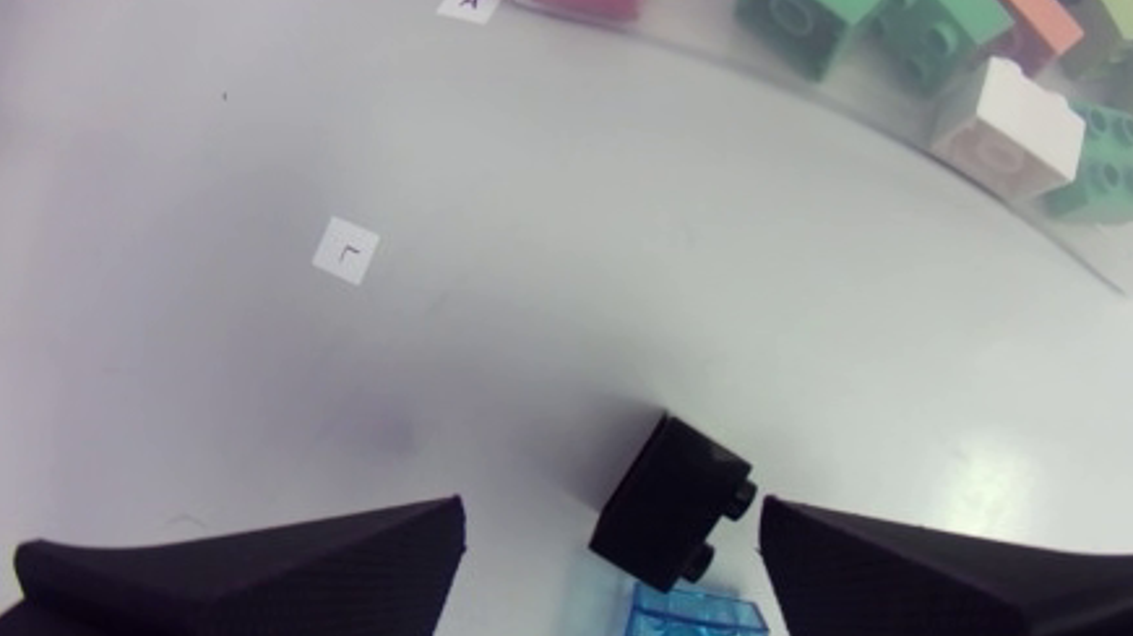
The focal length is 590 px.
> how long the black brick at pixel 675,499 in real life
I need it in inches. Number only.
1.2
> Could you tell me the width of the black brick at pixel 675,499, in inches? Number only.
0.8
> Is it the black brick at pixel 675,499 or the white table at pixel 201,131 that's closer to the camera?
black brick
